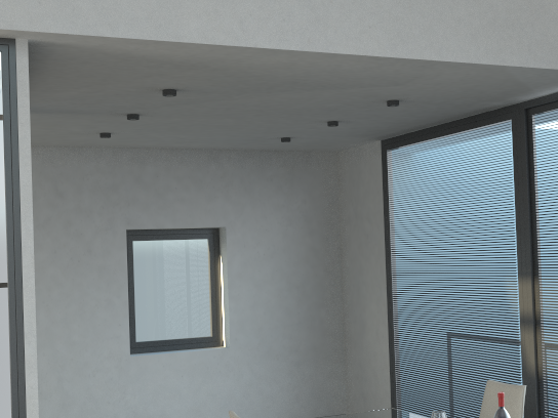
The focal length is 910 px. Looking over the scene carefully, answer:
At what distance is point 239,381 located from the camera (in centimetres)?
828

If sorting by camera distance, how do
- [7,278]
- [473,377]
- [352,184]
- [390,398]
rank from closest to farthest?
1. [7,278]
2. [473,377]
3. [390,398]
4. [352,184]

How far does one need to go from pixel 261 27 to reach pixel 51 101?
185cm

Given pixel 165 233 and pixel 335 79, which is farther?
pixel 165 233

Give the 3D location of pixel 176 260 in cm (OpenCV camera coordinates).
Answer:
(-92, 47, 836)

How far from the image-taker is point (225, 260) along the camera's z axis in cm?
836

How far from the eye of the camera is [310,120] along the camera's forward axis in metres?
6.68

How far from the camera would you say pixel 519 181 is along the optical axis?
20.0 ft

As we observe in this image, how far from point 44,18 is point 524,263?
11.7 feet

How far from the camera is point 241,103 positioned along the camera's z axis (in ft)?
19.3

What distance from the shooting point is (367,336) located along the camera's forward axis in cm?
823

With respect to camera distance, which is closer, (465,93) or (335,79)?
(335,79)

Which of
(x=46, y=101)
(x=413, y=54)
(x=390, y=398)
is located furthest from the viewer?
(x=390, y=398)

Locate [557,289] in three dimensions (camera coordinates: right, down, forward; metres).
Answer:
(1.81, 0.52, 5.78)

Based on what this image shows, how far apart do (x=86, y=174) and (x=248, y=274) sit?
1.69 m

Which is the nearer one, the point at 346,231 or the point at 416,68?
the point at 416,68

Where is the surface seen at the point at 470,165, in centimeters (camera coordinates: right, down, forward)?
(142, -33, 669)

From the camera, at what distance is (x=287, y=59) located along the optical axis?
4.62 m

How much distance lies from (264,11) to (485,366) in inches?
133

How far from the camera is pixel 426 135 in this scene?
23.8 ft

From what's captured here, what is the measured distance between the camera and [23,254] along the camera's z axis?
13.2 ft

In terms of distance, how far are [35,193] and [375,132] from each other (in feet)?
9.39

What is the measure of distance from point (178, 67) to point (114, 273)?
11.7 feet
